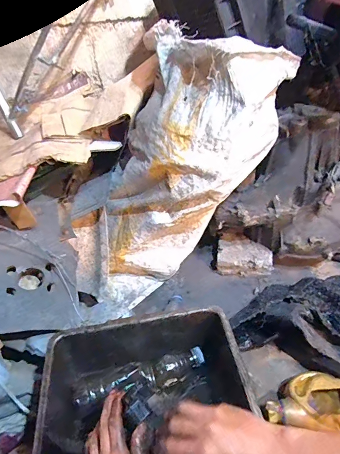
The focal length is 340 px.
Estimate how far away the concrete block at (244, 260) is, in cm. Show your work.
Opposite edges: (216, 258), (273, 258)
True size ≈ 17.5 cm
Size in pixels = 273 − 216 = 57 px
Depth = focal length × true size ÷ size in pixels = 340 × 17.5 ÷ 57 = 104.4 cm
